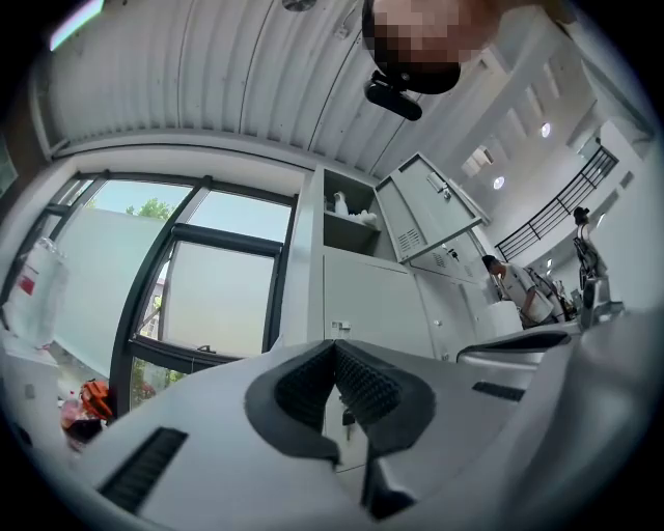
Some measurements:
How far away does point (458, 252) sit from the point where this was shot?
Answer:
Roughly 714 millimetres
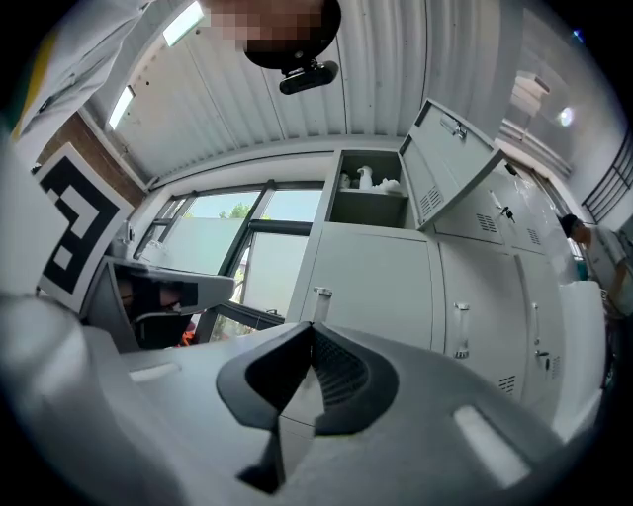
How far away does point (268, 235) sit from the point where this was shot?
Answer:
Roughly 1474 millimetres
